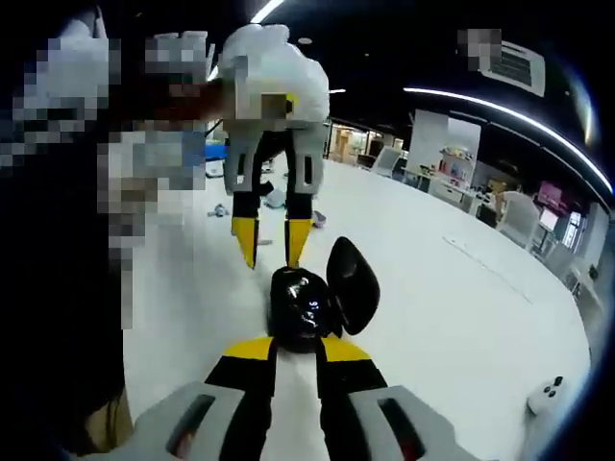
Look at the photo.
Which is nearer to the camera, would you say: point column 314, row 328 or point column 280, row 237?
point column 314, row 328
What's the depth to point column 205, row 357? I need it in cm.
12.9 centimeters
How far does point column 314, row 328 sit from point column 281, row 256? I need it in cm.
13.8 centimeters
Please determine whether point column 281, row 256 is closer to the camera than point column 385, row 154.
yep
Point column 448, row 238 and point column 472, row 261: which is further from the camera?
point column 448, row 238
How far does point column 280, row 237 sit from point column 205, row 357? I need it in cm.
21.1 centimeters
